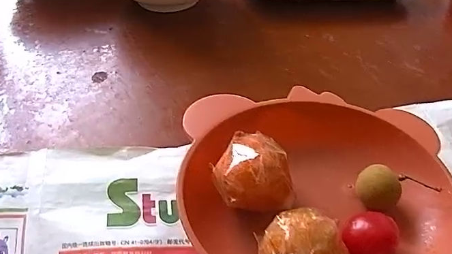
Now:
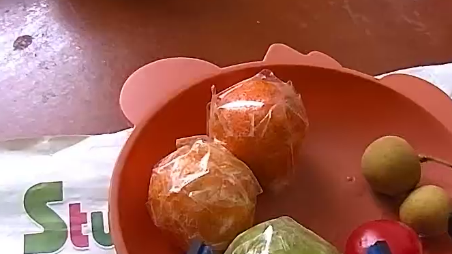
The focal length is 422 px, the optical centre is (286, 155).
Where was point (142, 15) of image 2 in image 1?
[195, 61]
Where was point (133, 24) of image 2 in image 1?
[188, 68]
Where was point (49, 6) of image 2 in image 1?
[119, 50]
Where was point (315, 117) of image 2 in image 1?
[326, 141]
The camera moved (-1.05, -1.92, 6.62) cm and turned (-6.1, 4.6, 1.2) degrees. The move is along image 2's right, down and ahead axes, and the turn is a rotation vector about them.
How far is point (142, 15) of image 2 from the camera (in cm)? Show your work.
Same point in image 1: (195, 61)
Lens distortion: too large to triangulate
Depth ≈ 23.1 cm
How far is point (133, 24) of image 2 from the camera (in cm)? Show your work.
Same point in image 1: (188, 68)
Lens distortion: too large to triangulate
Depth ≈ 22.5 cm
